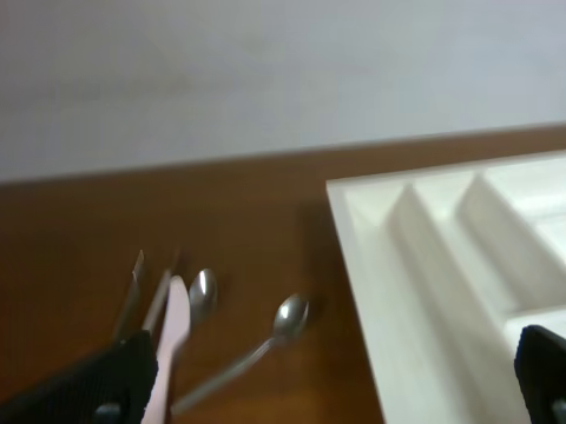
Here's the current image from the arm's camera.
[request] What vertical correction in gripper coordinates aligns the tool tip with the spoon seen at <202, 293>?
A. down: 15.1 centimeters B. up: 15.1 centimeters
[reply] A
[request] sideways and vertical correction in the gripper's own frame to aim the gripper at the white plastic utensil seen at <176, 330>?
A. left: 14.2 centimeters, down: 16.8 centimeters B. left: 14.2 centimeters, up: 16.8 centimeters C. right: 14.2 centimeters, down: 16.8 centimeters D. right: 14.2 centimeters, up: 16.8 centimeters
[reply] A
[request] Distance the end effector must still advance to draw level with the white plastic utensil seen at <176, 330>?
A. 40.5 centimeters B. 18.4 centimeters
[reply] B
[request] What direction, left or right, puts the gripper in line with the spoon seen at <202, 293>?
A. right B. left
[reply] B
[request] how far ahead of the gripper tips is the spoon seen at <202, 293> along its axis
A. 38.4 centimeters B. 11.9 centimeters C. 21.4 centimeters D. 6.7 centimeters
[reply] C
